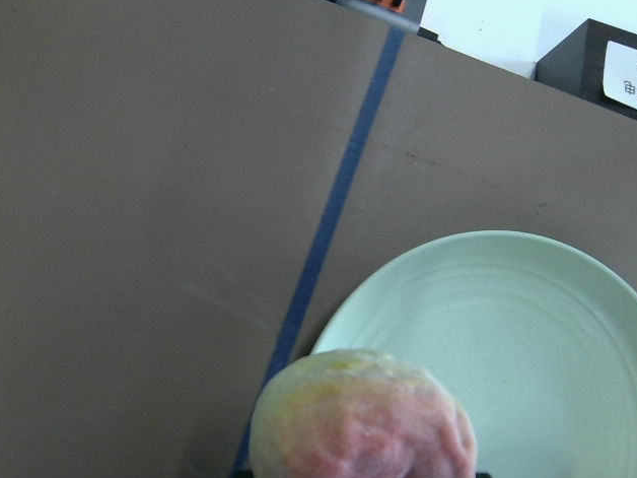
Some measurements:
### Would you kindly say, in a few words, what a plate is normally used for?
Serving food

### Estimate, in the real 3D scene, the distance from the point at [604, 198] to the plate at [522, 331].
108 mm

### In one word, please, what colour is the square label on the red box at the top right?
Black-not-red

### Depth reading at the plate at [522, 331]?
275 mm

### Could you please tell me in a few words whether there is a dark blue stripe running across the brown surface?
Yes, there is.

